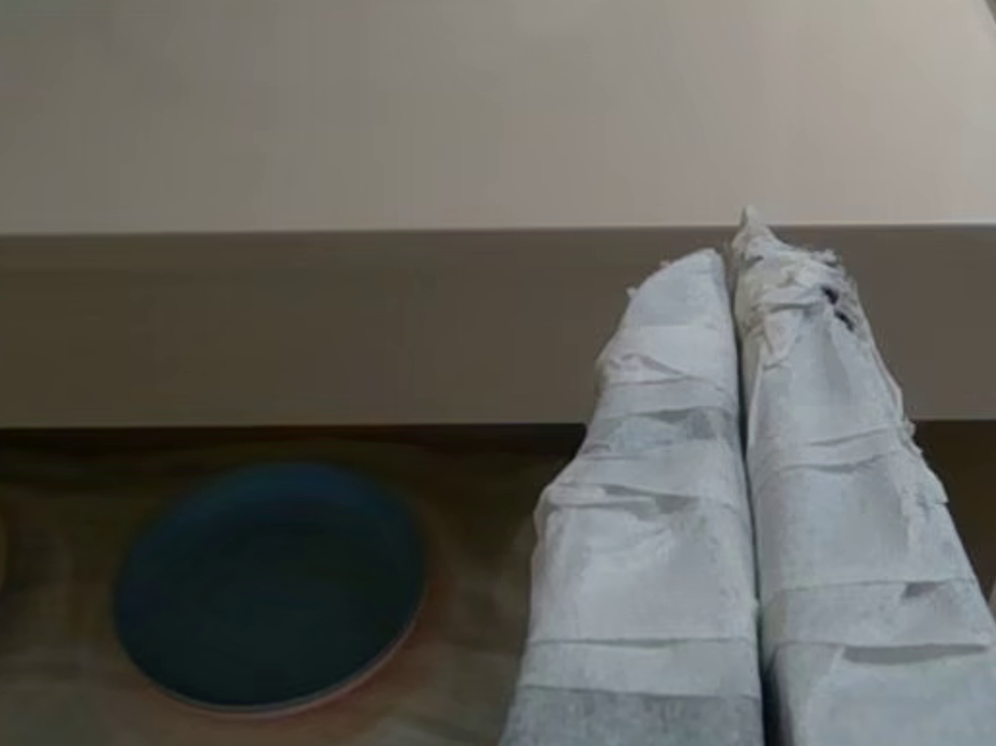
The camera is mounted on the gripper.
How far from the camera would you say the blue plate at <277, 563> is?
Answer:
0.77 meters
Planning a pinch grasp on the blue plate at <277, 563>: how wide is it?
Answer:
0.18 meters
